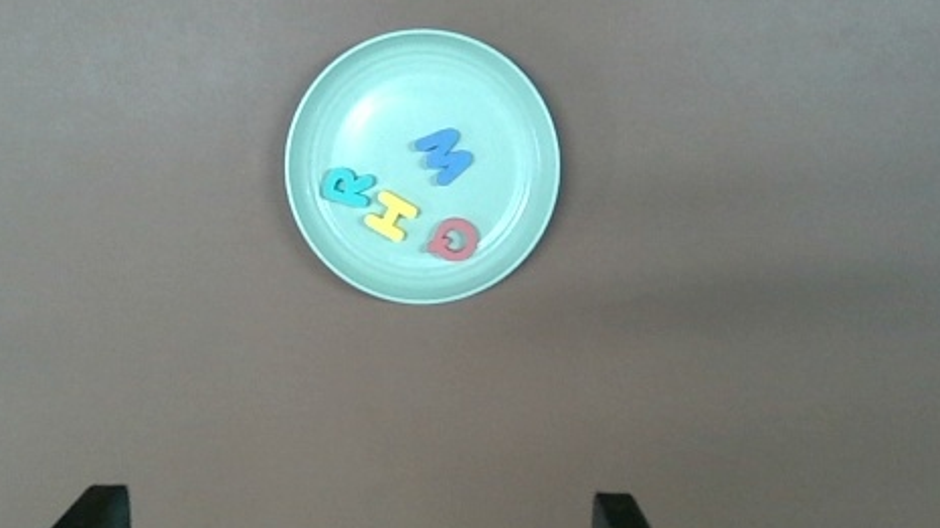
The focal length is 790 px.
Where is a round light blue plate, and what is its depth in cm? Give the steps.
Location: (421, 150)
Edge pixels: (286, 166), (558, 166)
Span in pixels = 558 − 286 = 272 px
Actual span ≈ 19.9 cm
Distance from the camera = focal length × actual span / span in pixels = 790 × 19.9 / 272 = 57.8 cm
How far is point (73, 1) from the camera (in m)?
0.575
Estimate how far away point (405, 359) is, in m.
0.619
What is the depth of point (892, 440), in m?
0.629
